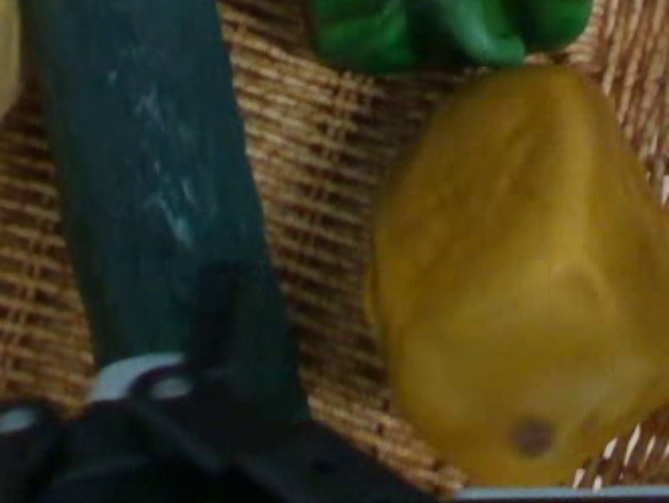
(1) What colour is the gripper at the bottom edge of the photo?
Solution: Black.
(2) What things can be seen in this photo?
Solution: A long dark green cucumber-like item, a lumpy yellow fruit-like item, part of a shiny green item, a bit of something pale yellow, a woven wicker surface and part of a black gripper.
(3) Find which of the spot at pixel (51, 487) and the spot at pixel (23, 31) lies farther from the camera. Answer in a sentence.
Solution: I think the spot at pixel (23, 31).
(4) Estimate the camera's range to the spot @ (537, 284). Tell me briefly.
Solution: Depth: 21.5 cm.
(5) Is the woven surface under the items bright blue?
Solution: No, it's brown and tan.
